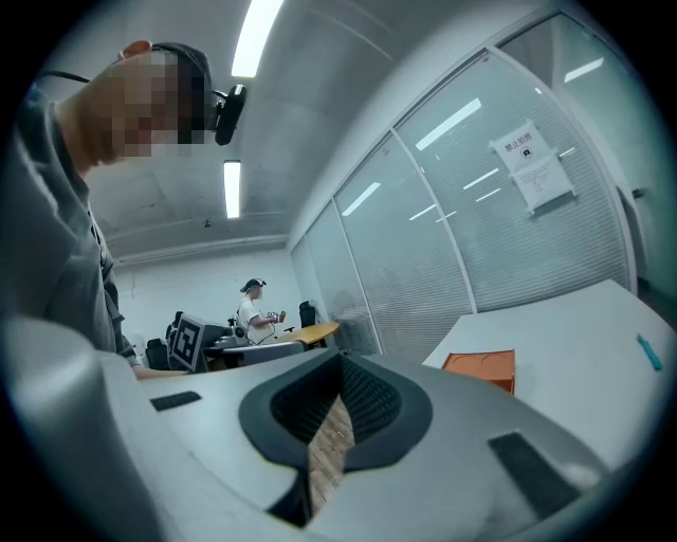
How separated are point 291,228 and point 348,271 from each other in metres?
2.015

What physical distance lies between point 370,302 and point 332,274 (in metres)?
0.792

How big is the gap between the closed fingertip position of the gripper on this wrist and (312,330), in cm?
230.7

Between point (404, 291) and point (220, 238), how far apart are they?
3845 millimetres

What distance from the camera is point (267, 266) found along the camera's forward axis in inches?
140.66

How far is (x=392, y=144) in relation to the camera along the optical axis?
45.02 inches

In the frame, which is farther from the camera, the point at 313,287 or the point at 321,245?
the point at 313,287

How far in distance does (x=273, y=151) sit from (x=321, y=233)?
1.594 metres

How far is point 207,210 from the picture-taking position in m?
2.781

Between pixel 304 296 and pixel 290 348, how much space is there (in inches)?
136.92

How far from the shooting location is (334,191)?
189.6cm

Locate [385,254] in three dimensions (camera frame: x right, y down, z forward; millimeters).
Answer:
(443, -151, 1491)

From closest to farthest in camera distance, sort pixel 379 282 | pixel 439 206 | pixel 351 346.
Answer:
pixel 439 206, pixel 379 282, pixel 351 346

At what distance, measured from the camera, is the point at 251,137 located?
177.4 cm

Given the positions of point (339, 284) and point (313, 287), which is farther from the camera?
point (313, 287)

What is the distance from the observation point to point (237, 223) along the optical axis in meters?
3.195

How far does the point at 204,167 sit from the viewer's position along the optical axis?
192.2 cm

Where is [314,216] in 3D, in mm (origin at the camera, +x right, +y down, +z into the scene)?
(-390, -848, 2420)

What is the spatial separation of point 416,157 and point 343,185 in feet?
3.119

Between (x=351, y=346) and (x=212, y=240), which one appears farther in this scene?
(x=212, y=240)

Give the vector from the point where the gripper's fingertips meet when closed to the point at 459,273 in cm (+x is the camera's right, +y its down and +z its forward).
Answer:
(84.8, -2.9, 85.4)

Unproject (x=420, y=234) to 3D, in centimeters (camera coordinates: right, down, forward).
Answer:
(63.8, -28.2, 115.9)

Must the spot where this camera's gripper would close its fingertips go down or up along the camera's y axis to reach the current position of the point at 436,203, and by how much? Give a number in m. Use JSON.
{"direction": "up", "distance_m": 0.532}

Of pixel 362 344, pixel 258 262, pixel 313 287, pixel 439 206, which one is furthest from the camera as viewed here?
pixel 258 262

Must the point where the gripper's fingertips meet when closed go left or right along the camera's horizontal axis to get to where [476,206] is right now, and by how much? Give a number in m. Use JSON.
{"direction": "right", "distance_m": 0.878}

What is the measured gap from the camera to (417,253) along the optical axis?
3.985 feet

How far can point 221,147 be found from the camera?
1.751 metres
